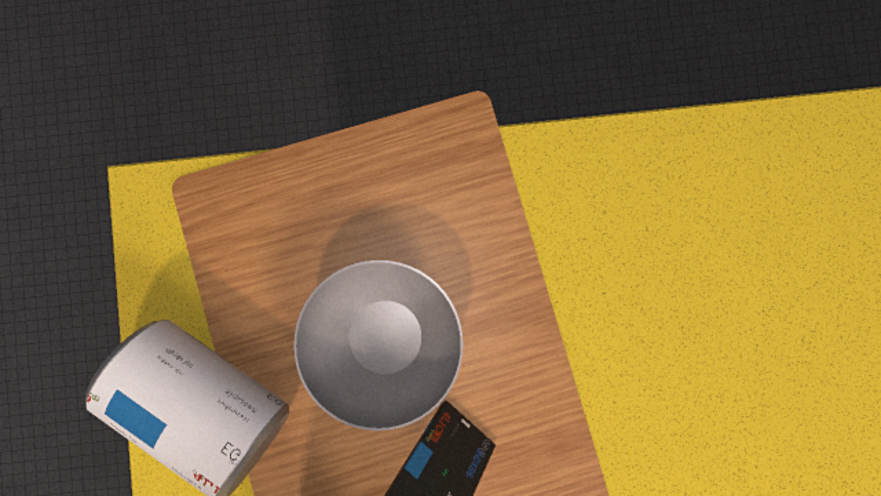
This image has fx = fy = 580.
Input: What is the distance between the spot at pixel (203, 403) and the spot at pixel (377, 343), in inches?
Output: About 4.9 inches
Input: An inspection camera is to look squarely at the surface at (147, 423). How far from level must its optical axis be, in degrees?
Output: About 77°
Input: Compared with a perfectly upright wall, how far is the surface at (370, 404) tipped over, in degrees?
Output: About 37°
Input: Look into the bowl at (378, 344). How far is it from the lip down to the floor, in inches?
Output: About 1.8 inches
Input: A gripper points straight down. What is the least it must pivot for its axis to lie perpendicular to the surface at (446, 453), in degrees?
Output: About 55°
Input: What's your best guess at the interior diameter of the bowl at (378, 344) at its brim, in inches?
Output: About 4.3 inches
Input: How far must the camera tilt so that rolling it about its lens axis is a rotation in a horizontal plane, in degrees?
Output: About 3°
